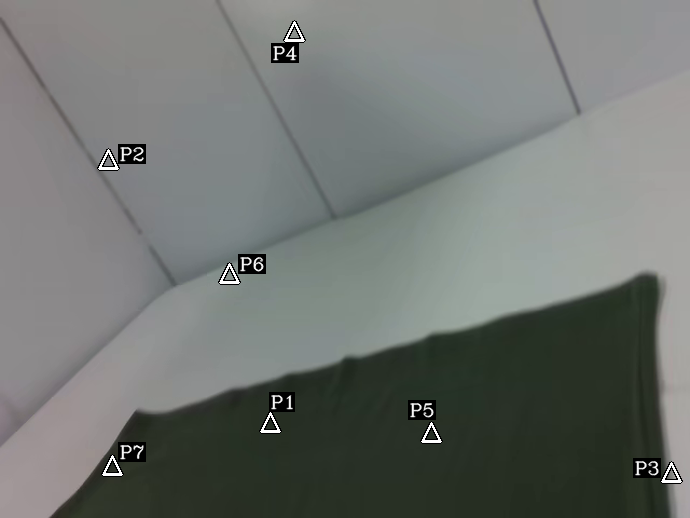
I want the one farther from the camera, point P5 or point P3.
point P5
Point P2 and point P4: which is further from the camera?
point P2
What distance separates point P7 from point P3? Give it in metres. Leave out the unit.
0.517
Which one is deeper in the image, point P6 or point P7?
point P6
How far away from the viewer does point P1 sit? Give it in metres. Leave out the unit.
0.553
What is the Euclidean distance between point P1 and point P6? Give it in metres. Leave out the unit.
0.576
